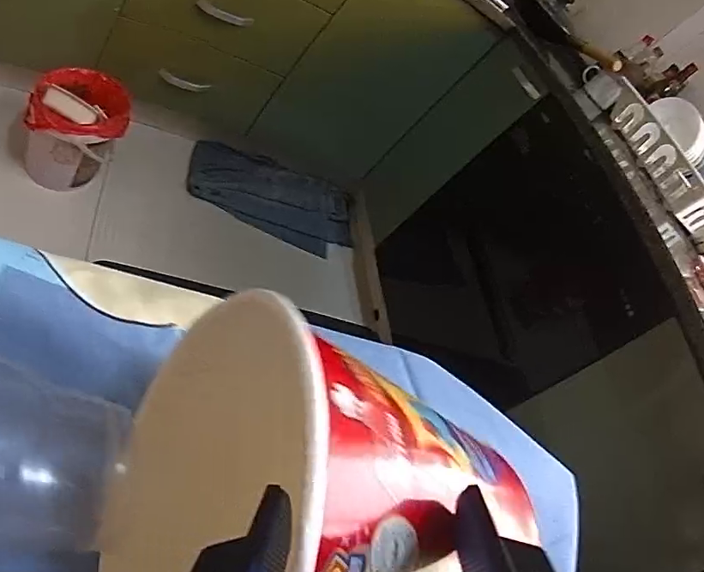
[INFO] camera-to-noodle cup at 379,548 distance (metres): 0.096
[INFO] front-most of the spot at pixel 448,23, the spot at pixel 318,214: spot at pixel 448,23
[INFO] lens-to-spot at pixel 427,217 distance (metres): 1.319
